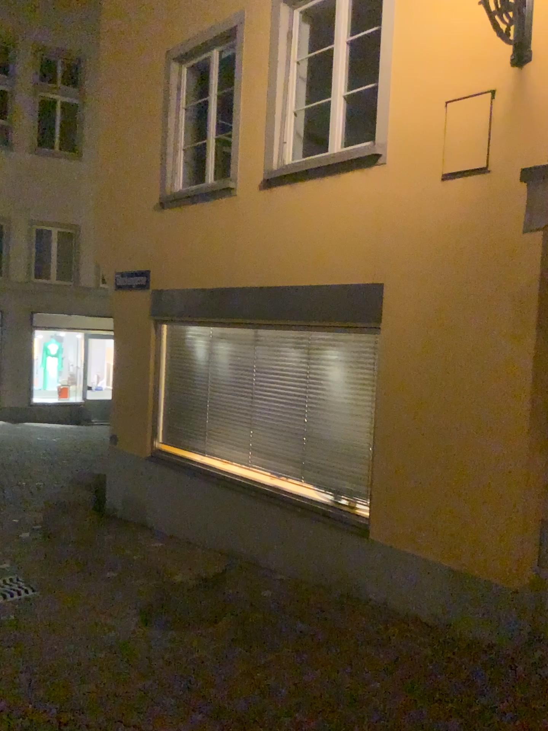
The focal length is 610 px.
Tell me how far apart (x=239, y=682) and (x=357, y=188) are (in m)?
3.37

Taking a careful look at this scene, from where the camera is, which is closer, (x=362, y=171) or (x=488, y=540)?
(x=488, y=540)

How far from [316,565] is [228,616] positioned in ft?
3.05

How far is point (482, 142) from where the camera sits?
3.78 metres

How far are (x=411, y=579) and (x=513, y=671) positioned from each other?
87 centimetres

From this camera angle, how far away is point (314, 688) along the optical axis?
323 centimetres

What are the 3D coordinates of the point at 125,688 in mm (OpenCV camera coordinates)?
(-792, 1777, 3270)

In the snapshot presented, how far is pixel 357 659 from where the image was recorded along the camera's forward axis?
11.6ft

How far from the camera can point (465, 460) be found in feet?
12.7

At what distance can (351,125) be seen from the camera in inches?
183

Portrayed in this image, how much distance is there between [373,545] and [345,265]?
2.07 m

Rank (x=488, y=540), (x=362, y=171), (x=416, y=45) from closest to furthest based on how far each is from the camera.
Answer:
(x=488, y=540) → (x=416, y=45) → (x=362, y=171)

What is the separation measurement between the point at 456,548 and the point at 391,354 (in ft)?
4.44

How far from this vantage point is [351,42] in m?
4.69

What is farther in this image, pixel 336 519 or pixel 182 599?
pixel 336 519

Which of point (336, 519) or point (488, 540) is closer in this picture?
point (488, 540)

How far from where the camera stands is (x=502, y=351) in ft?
12.1

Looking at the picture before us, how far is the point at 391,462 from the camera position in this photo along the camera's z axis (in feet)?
14.0

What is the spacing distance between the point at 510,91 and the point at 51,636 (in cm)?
439

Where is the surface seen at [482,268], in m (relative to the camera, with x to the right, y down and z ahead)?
(1.30, -0.55, 3.77)

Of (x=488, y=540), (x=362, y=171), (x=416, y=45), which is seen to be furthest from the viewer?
(x=362, y=171)

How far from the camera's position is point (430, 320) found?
4059 millimetres

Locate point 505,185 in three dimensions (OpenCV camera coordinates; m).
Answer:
(1.40, -1.04, 3.67)
